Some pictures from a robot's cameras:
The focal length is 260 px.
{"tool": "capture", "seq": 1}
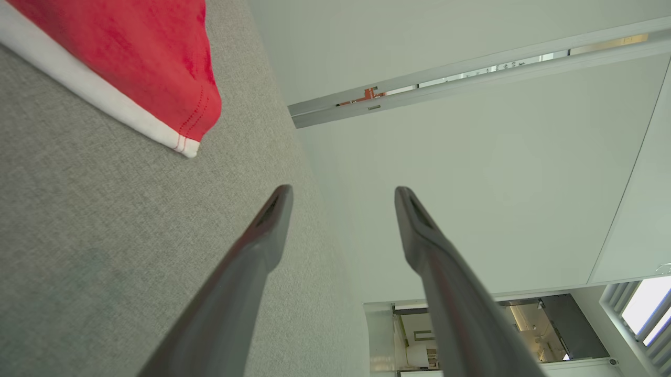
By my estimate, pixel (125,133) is 14.6 cm from the camera.
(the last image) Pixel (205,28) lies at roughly 22.9 cm from the camera.
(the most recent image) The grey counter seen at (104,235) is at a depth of 12.8 cm.
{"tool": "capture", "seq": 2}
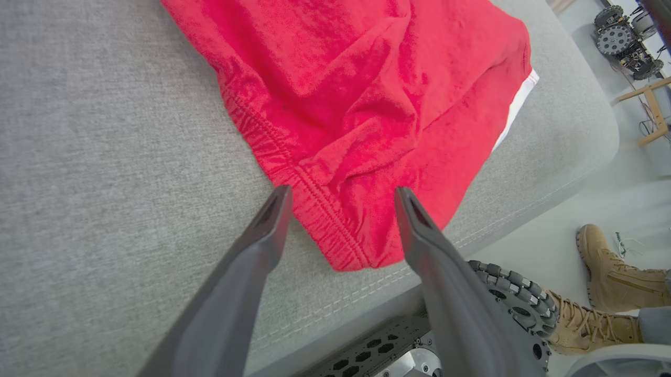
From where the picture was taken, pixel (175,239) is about 11.6 cm away.
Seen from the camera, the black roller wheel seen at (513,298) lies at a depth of 42.2 cm.
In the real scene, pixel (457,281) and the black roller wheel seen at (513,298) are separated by 48.2 cm, point to point.
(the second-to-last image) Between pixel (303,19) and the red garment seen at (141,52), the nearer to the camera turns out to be the red garment seen at (141,52).
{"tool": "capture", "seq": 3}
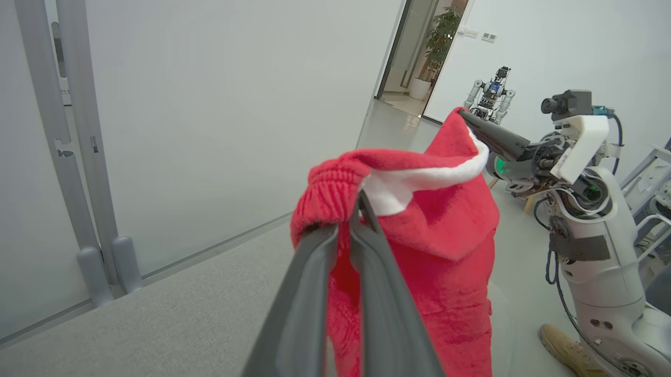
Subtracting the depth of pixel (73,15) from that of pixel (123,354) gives -7.5 cm.
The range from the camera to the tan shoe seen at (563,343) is 86.0 cm.
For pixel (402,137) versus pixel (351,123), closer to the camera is pixel (351,123).
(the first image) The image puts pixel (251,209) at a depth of 24.8 cm.
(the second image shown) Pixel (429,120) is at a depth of 16.5 cm.
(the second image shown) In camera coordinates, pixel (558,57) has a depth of 35.4 cm.
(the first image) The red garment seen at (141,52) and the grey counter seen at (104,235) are 10.1 cm apart.
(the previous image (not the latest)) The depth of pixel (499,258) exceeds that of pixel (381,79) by 49.6 cm.
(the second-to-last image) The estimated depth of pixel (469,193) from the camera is 20.4 cm.
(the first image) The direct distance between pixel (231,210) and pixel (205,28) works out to 16.8 cm.
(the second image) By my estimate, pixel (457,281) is 6.6 cm from the camera.
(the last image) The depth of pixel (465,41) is 324.2 cm.
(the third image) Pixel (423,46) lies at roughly 434.9 cm from the camera.
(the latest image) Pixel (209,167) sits 70.4 cm from the camera.
